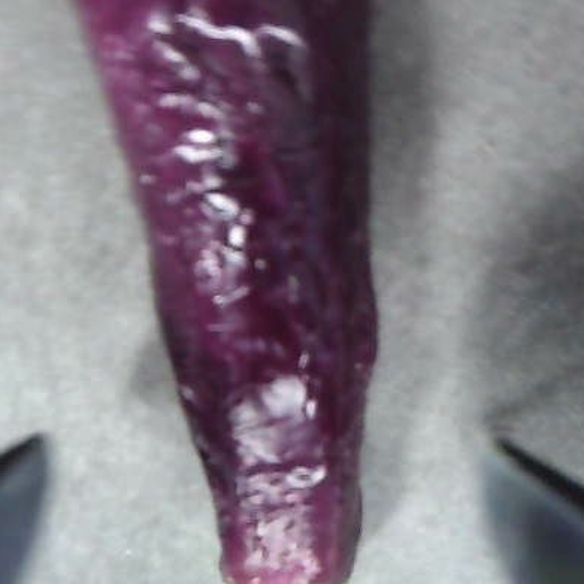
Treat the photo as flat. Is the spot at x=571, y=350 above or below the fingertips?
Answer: The spot at x=571, y=350 appears above the fingertips in the photo.
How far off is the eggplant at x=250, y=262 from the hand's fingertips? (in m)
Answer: The separation between the fingertips and the eggplant at x=250, y=262 measures 0.048 meters.
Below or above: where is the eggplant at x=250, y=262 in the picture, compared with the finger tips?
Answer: In the picture, the eggplant at x=250, y=262 is above the finger tips.
